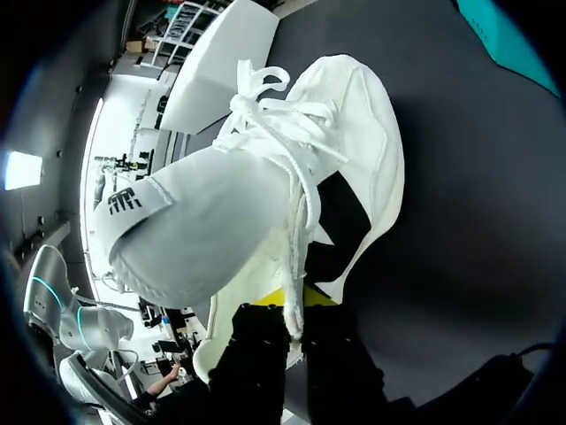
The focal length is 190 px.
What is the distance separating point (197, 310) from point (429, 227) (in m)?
0.716

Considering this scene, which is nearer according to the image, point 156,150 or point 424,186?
point 424,186

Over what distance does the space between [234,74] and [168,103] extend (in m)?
0.320

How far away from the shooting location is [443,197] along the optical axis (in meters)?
0.134

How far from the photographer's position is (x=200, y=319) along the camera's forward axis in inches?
21.51

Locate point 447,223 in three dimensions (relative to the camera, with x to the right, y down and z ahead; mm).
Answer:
(142, 5, 131)

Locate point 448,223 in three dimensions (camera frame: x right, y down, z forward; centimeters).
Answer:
(14.3, 0.5, 13.1)

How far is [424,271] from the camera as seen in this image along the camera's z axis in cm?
14.6

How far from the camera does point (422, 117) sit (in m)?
0.139

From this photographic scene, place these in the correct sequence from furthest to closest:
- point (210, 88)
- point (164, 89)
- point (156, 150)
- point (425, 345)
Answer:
1. point (164, 89)
2. point (156, 150)
3. point (210, 88)
4. point (425, 345)

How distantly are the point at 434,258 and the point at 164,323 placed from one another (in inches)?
84.78

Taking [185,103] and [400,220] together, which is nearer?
[400,220]

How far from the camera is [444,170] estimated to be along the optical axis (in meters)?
0.131

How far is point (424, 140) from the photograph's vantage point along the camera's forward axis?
14.2 centimetres

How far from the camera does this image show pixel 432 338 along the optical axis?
5.00 inches

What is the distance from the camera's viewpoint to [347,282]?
20.1cm

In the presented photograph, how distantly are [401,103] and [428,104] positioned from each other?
31mm

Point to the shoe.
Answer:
(363,134)
